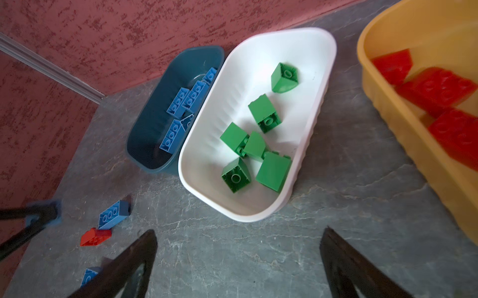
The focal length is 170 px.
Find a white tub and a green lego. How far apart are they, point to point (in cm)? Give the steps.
White tub: pixel (304, 48), depth: about 24.0 cm
Green lego: pixel (284, 82), depth: about 25.9 cm
Offset in the image plane: about 4.5 cm
Depth offset = 25.9 - 24.0 = 1.9 cm
Distance = sqrt(offset in the image plane^2 + depth offset^2) = sqrt(4.5^2 + 1.9^2) = 4.9 cm
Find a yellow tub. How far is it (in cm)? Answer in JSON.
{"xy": [434, 27], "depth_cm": 19.3}
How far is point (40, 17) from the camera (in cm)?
43.3
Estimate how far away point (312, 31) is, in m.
0.215
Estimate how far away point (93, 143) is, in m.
0.570
